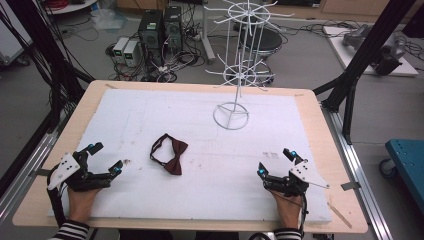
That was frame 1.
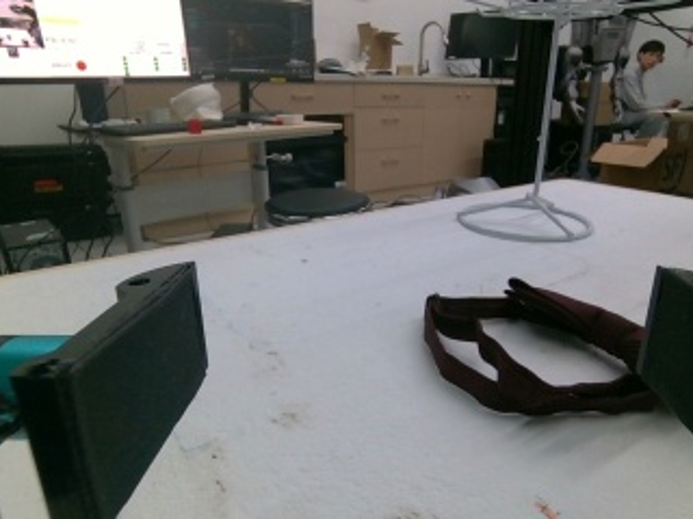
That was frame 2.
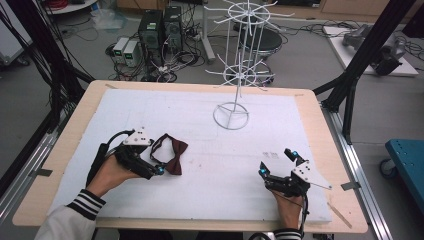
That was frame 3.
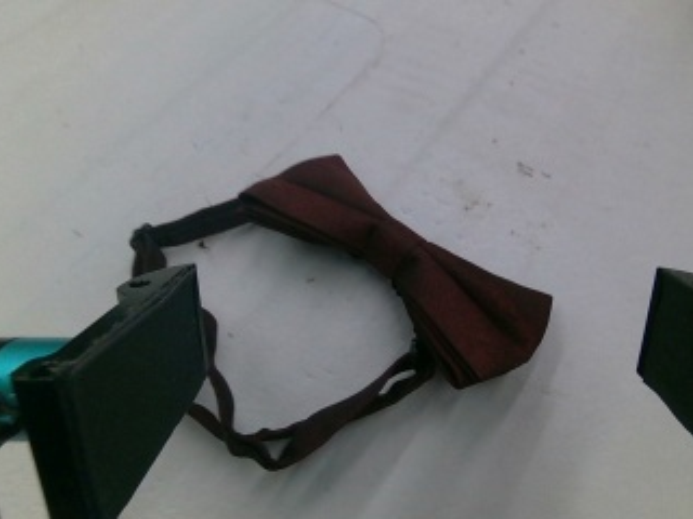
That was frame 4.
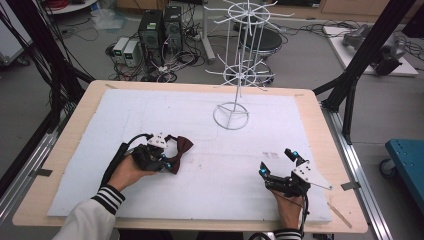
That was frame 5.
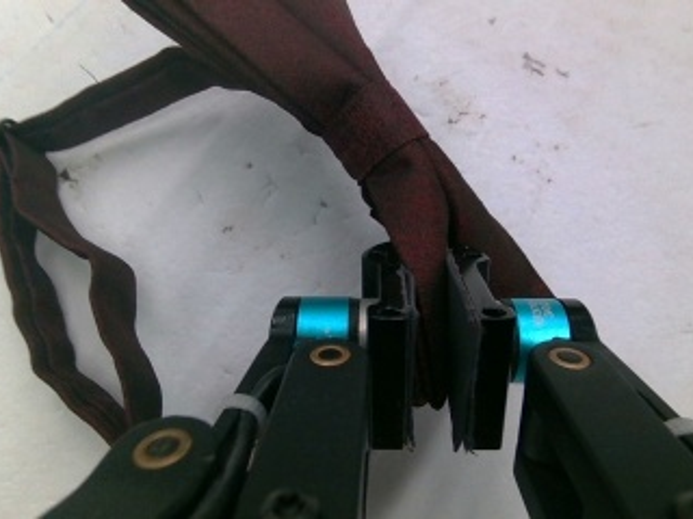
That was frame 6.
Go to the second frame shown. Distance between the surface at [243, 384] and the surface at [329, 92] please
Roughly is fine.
274 cm
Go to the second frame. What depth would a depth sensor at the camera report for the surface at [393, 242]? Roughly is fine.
43 cm
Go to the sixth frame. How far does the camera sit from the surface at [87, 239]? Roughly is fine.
14 cm
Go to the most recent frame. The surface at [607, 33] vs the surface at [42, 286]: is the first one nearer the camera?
No
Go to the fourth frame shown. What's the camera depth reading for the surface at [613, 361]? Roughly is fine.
16 cm
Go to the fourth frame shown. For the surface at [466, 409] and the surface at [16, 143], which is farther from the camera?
The surface at [16, 143]
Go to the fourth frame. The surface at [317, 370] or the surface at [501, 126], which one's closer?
The surface at [317, 370]
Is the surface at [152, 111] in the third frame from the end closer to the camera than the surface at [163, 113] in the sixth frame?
No
